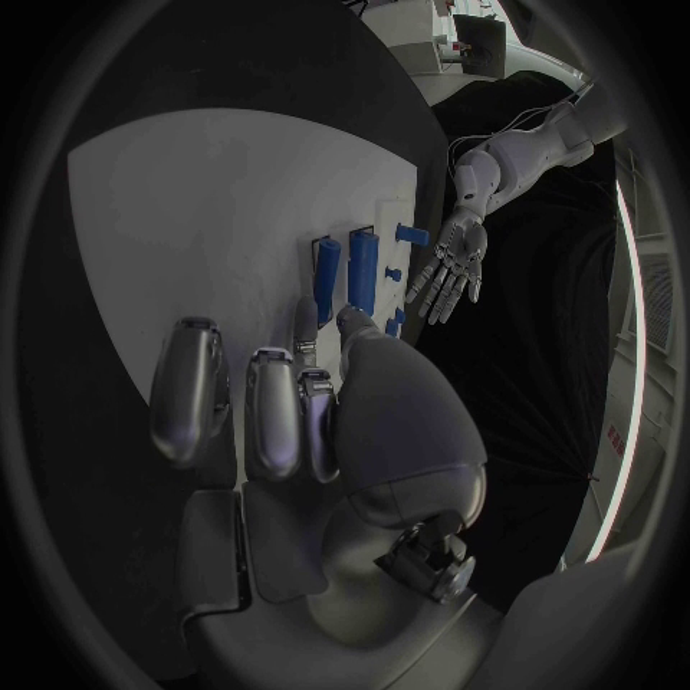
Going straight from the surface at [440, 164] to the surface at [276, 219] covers 510 mm.
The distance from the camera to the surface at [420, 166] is 251 mm.
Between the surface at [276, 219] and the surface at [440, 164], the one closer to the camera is the surface at [276, 219].
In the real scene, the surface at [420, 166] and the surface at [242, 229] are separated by 313 mm, point to point.
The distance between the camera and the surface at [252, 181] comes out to 75 mm.
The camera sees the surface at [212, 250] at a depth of 72 mm.
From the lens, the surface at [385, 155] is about 162 mm away.
